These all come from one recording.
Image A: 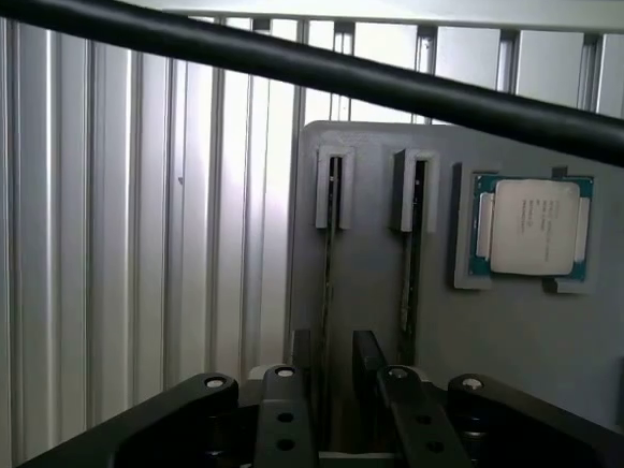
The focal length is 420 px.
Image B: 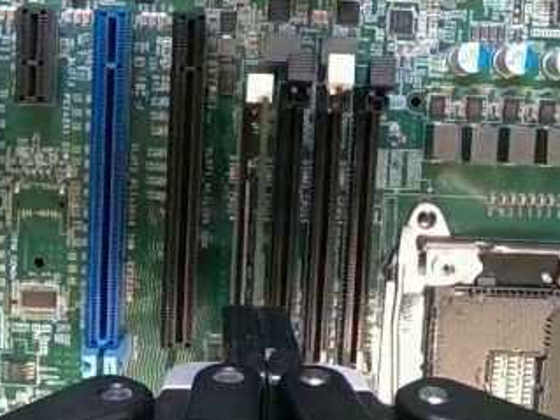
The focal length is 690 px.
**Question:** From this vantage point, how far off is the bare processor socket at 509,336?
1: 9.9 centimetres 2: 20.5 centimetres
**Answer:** 2

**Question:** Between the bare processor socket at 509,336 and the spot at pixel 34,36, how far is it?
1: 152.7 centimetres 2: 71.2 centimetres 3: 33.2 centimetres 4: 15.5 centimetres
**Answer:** 4

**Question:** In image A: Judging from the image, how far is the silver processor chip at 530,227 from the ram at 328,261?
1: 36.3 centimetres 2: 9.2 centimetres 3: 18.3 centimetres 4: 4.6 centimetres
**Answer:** 2

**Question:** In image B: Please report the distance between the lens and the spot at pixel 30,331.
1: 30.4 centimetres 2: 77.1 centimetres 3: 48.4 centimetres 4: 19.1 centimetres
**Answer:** 4

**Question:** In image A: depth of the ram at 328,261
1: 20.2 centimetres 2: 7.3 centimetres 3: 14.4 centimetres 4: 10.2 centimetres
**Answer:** 1

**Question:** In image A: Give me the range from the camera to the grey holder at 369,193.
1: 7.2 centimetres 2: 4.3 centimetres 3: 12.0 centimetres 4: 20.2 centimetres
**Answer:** 4

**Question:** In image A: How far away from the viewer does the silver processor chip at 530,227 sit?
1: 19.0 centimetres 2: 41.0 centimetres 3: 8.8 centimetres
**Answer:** 1

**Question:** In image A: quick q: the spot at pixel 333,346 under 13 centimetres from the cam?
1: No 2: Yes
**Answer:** 1

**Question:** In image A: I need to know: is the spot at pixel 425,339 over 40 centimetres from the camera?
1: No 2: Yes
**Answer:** 1

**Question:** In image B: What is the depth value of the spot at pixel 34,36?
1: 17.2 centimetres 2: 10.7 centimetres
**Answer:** 1

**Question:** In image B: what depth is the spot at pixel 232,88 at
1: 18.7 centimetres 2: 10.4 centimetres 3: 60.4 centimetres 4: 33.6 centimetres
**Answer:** 1

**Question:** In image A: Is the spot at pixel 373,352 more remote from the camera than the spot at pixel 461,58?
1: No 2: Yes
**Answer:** 1

